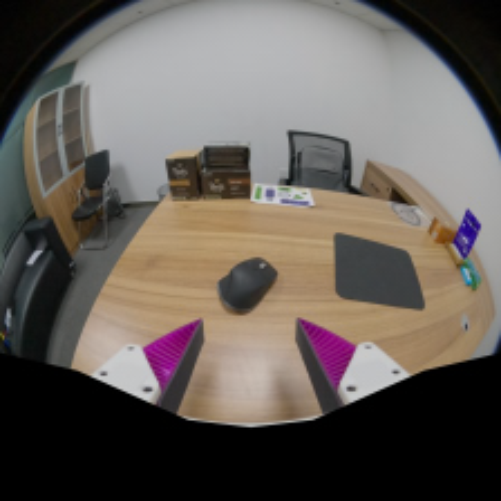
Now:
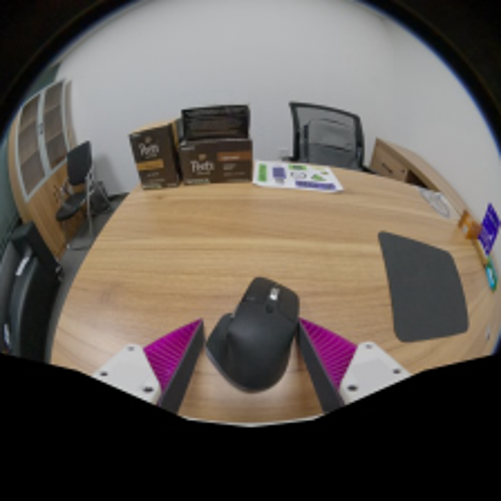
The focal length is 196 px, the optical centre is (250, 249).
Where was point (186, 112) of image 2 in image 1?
[207, 149]
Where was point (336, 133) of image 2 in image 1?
[325, 158]
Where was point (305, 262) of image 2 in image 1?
[277, 247]
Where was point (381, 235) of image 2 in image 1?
[336, 236]
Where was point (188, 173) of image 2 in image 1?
[207, 190]
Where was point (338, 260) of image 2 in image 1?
[300, 247]
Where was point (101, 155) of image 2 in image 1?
[118, 164]
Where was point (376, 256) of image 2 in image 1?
[329, 247]
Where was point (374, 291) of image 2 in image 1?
[322, 266]
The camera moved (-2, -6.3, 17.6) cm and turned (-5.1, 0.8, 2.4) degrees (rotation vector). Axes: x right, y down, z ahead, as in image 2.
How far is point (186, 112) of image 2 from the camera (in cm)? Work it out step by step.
In image 1: (207, 149)
Lens distortion: too large to triangulate
Depth by eye: about 29.1 cm
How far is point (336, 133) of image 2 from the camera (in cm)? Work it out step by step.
In image 1: (325, 158)
Lens distortion: too large to triangulate
Depth by eye: about 72.9 cm
